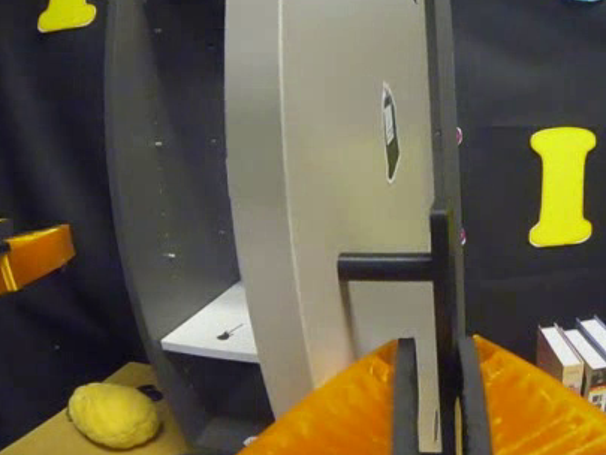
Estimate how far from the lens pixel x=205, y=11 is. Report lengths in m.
0.650 m.
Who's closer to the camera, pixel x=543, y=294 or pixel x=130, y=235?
Pixel x=130, y=235.
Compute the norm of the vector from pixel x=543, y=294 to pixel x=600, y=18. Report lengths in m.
0.800 m.
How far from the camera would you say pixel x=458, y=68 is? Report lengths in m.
0.953 m.
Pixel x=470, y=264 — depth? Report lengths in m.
1.064 m.
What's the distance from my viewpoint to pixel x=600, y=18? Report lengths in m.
0.893 m.
